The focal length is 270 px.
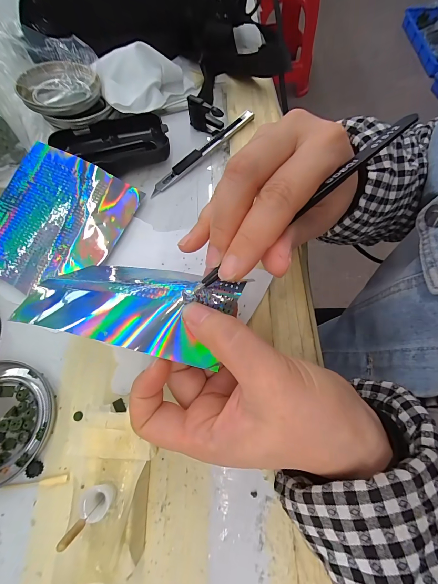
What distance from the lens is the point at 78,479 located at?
14.9 cm

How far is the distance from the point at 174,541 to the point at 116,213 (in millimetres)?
243

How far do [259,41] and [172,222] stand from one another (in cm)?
28.9

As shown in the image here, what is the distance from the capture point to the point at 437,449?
0.13 m

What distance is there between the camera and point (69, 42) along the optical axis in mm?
291

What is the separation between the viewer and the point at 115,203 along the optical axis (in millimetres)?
243

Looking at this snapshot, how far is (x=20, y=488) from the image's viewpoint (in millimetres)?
174

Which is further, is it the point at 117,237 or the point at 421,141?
the point at 421,141

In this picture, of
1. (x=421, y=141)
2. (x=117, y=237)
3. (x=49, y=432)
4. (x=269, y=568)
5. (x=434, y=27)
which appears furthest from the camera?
(x=434, y=27)

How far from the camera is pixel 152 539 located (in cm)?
16.5

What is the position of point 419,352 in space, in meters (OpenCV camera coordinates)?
(0.146, 0.044, 0.198)

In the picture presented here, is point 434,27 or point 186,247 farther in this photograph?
point 434,27

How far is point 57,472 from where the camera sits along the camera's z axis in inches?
6.95

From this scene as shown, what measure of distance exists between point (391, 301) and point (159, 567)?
244 millimetres

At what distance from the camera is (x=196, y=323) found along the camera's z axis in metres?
0.14

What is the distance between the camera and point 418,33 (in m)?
1.72

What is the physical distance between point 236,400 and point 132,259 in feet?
0.50

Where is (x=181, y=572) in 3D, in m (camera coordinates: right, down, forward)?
(-0.022, 0.164, 0.159)

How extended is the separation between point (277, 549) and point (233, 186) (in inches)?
8.19

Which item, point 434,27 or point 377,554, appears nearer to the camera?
point 377,554

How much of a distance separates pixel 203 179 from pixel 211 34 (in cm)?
16.7

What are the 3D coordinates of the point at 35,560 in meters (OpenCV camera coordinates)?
(-0.110, 0.160, 0.162)

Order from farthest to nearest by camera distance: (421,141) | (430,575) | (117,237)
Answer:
(421,141) > (117,237) > (430,575)
